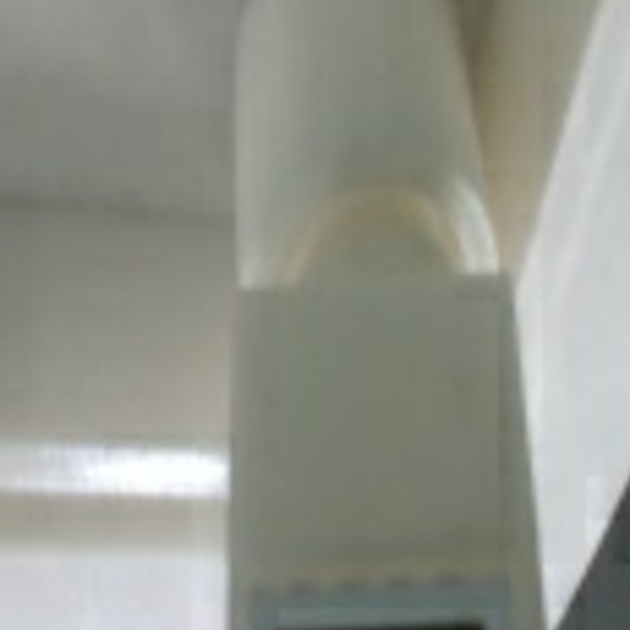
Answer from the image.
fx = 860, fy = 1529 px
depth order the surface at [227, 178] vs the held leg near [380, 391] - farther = the surface at [227, 178]
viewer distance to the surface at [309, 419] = 8 centimetres
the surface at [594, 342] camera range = 12 centimetres
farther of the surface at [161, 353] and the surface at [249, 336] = the surface at [161, 353]
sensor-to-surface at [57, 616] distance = 13 centimetres
